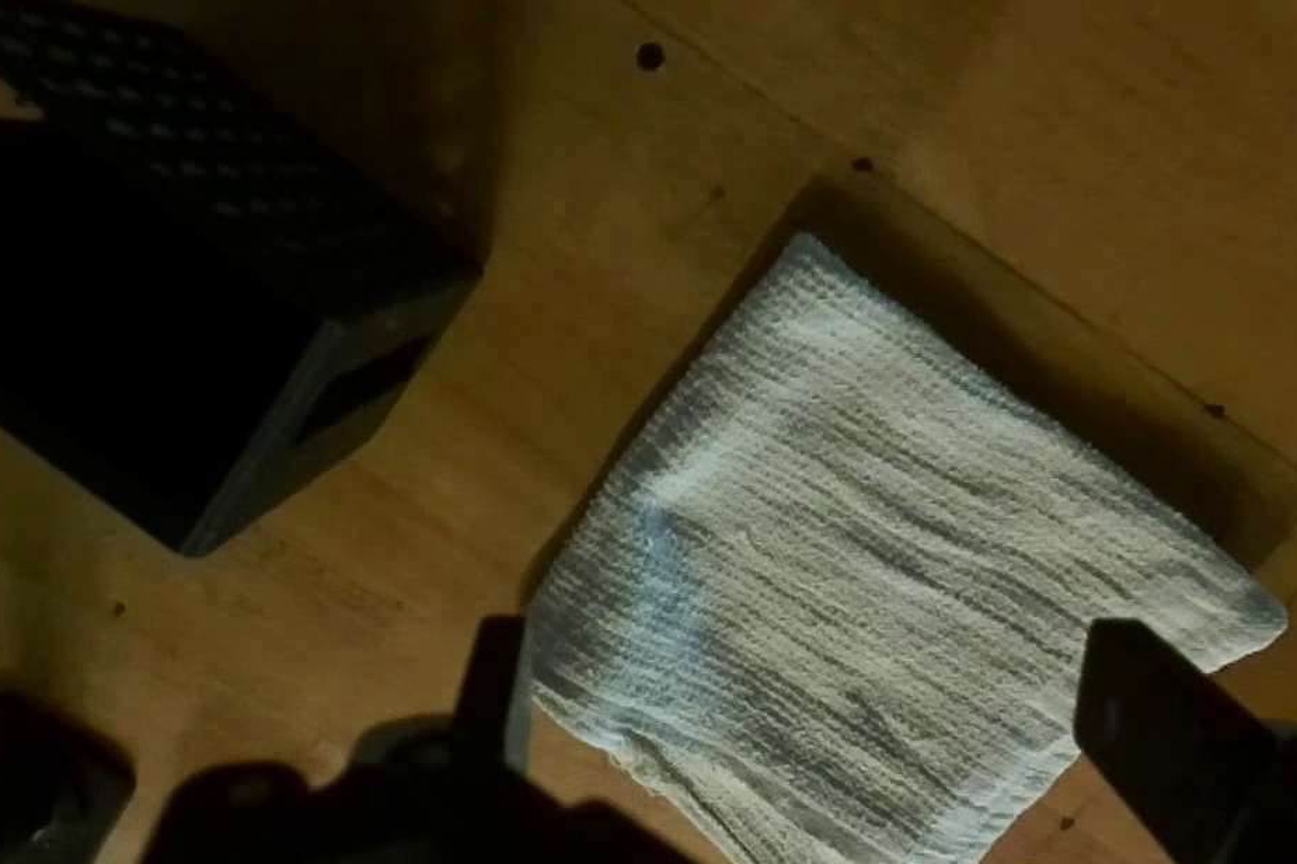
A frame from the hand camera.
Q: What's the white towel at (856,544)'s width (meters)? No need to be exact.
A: about 0.20 meters
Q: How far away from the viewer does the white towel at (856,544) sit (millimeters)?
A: about 369 millimeters
